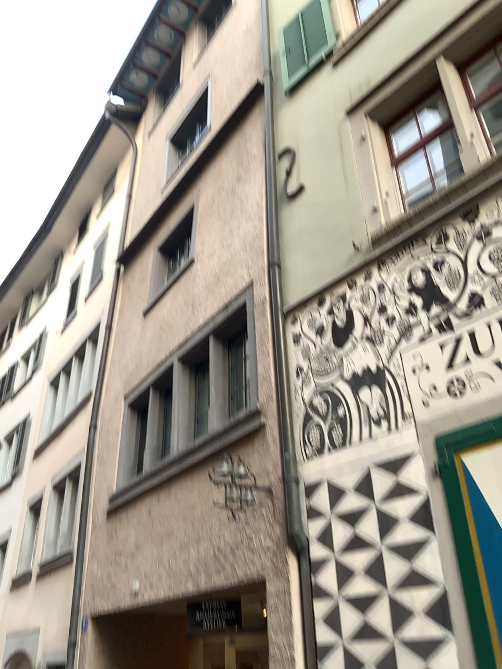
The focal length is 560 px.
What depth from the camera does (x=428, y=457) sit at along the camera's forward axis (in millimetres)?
3537

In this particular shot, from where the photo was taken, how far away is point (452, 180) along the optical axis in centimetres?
415

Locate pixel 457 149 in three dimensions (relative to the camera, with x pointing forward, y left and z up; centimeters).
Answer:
(439, -161, 144)

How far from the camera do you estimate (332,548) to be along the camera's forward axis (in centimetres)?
388

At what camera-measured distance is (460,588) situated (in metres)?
3.14

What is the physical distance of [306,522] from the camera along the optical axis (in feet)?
13.5

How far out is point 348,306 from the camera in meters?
4.48

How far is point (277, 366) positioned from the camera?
16.0 feet

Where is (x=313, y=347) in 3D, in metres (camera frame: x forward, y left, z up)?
(4.63, -0.51, -0.12)

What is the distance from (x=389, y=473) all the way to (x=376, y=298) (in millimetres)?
1320

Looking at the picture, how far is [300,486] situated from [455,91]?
3390mm

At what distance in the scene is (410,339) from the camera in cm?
392

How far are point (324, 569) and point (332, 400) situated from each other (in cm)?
121

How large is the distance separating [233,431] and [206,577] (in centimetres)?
140

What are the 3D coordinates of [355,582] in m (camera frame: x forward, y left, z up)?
(3.66, -0.68, -1.63)

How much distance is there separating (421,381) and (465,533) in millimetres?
994

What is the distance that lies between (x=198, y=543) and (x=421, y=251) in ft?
10.3

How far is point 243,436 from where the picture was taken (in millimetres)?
4551
